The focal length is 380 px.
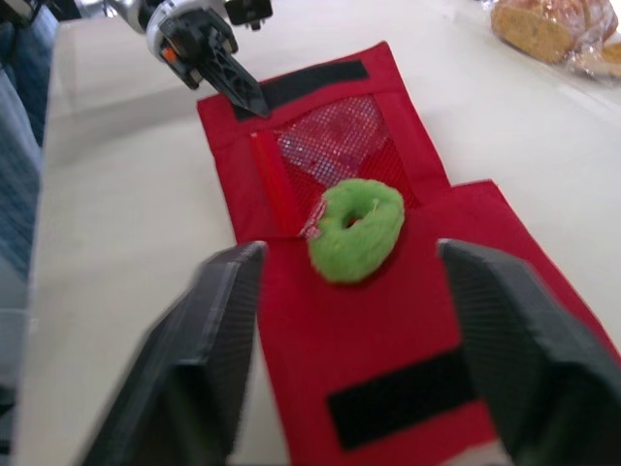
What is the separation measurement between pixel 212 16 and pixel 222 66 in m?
0.047

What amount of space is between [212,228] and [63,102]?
281mm

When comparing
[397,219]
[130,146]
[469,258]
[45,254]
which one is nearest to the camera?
[469,258]

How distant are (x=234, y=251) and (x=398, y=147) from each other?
25.0cm

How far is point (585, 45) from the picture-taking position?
1.439ft

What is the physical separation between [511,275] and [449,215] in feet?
0.674

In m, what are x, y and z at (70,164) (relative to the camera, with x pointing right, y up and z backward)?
(-0.234, 0.067, -0.362)

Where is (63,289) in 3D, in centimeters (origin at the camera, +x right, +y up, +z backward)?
(-18.0, -4.1, -27.2)

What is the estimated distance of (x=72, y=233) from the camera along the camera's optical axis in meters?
0.307

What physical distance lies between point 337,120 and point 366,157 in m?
0.044

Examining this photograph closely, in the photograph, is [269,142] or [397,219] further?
[269,142]

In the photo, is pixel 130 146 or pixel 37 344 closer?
pixel 37 344

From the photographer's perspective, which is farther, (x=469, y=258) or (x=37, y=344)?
(x=37, y=344)

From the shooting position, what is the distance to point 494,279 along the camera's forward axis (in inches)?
2.83

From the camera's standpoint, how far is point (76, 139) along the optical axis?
388 mm

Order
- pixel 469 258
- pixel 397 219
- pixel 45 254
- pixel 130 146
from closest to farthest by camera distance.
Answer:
1. pixel 469 258
2. pixel 397 219
3. pixel 45 254
4. pixel 130 146

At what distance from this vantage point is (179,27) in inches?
12.63

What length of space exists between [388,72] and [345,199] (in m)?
0.159

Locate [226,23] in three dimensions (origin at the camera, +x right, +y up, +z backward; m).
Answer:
(-0.078, 0.192, -0.343)

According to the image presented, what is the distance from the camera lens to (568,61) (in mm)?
454

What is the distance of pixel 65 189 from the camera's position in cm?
34.0

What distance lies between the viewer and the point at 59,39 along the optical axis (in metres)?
0.535

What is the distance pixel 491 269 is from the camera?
0.074 m
